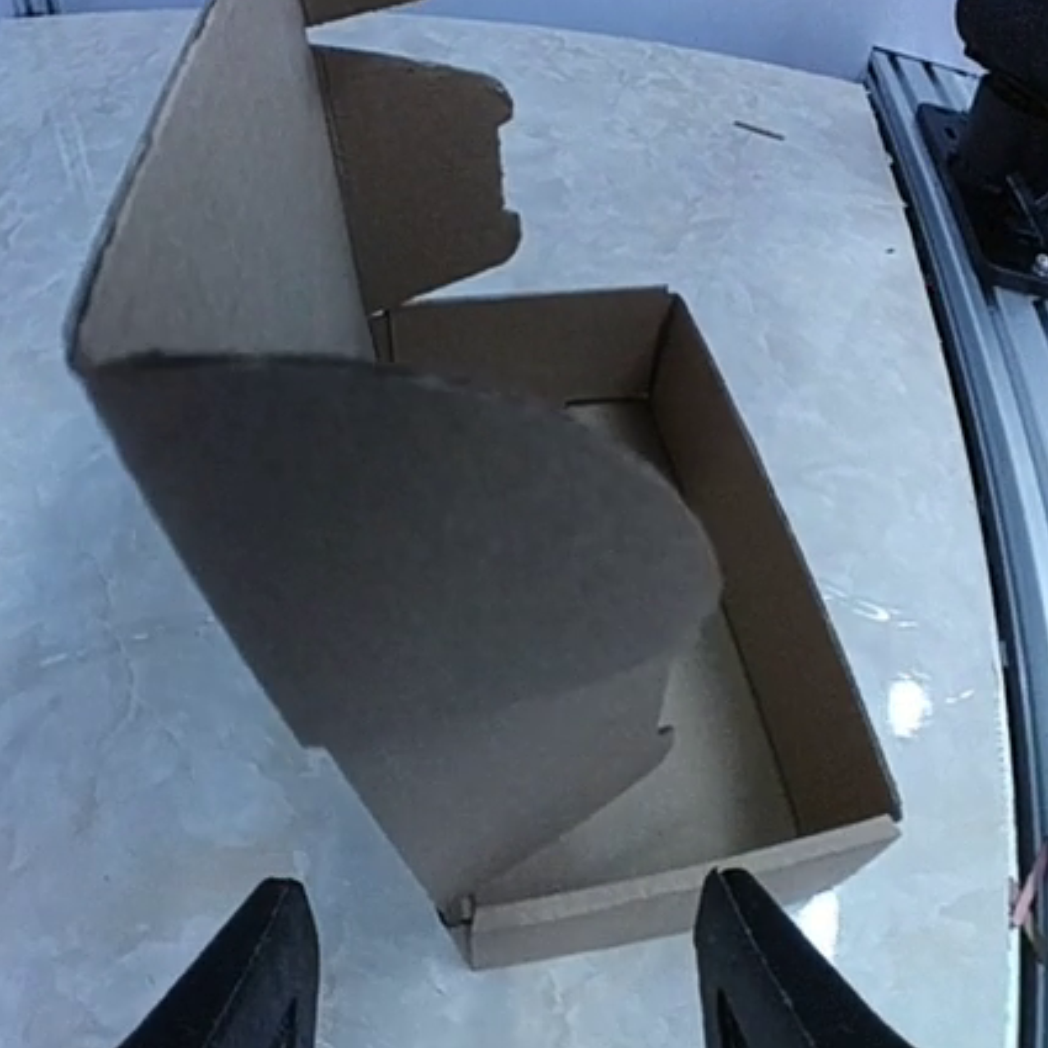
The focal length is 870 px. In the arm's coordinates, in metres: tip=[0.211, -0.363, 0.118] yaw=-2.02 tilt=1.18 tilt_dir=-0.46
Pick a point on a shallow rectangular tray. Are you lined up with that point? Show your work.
Shallow rectangular tray: pixel (787, 632)
Spot straight below the gripper: (495, 1016)
Offset right in the image ≈ 0.076 m
Offset up in the image ≈ 0.087 m
Image right, in the arm's axes = (cos(yaw), sin(yaw)) = (cos(-2.02), sin(-2.02)) = (-0.434, -0.901)
Image up, in the arm's axes = (-sin(yaw), cos(yaw)) = (0.901, -0.434)
Move = offset right × image right + offset up × image up = 0.076 × (-0.434, -0.901) + 0.087 × (0.901, -0.434) = (0.045, -0.106) m
Goal = tip + move = (0.211, -0.363) + (0.045, -0.106) = (0.256, -0.469) m
Length of the move = √(0.045² + (-0.106)²) = 0.115 m
Lined up (within 0.02 m)? 0.115 ≥ 0.02, so no
